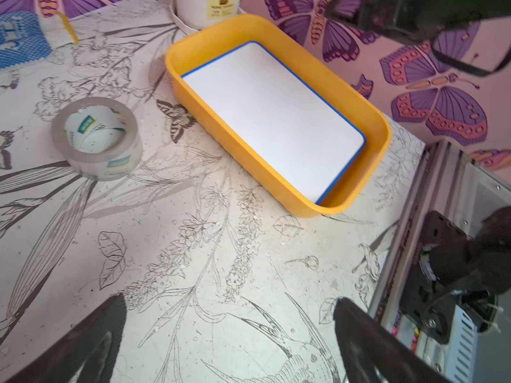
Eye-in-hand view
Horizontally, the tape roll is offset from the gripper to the left.
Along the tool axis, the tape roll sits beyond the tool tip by 26.9 cm.
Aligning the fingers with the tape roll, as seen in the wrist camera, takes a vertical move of 0.9 cm up.
